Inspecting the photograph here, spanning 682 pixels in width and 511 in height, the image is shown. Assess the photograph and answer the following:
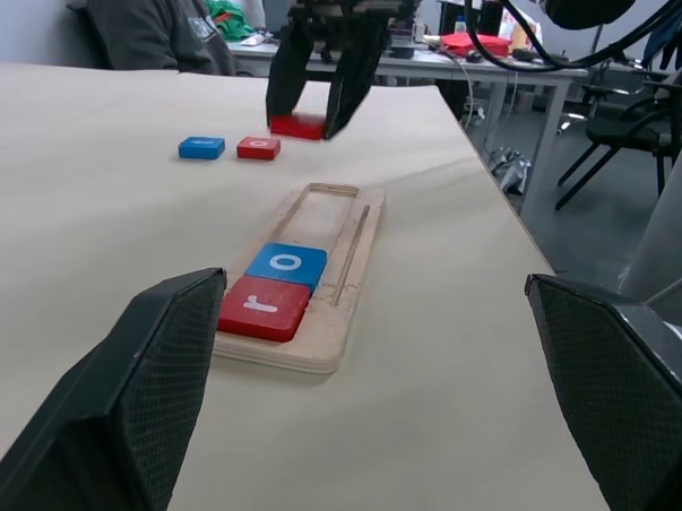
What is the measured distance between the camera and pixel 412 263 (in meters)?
0.233

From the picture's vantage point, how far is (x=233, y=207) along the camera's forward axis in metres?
0.286

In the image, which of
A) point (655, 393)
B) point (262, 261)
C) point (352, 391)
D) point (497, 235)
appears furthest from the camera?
point (497, 235)

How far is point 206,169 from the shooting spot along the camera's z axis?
34.8 centimetres

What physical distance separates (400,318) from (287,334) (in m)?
0.052

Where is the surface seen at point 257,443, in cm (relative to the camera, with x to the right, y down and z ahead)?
(-2.5, 5.7, 13.4)

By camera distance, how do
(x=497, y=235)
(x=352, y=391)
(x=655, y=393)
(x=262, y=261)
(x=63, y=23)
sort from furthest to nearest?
(x=63, y=23) > (x=497, y=235) > (x=262, y=261) > (x=352, y=391) > (x=655, y=393)

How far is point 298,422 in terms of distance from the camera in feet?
0.469

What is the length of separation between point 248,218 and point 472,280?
13.6 centimetres

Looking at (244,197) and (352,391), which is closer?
(352,391)

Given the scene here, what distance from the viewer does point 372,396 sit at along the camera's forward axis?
0.506 feet

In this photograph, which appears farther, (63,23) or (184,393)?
(63,23)

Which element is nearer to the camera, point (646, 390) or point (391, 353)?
point (646, 390)

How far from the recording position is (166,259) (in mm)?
226

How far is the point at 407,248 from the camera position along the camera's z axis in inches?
9.79

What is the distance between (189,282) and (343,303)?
0.369 ft

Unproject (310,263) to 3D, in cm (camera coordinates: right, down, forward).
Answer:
(-1.4, 0.4, 21.1)

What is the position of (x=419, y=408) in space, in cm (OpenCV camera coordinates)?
(2.6, 5.2, 15.0)

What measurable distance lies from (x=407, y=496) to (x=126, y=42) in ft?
3.276

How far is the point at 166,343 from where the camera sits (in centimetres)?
6.8

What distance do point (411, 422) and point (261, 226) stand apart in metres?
0.156

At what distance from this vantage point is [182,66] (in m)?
0.963

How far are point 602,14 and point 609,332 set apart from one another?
0.294m
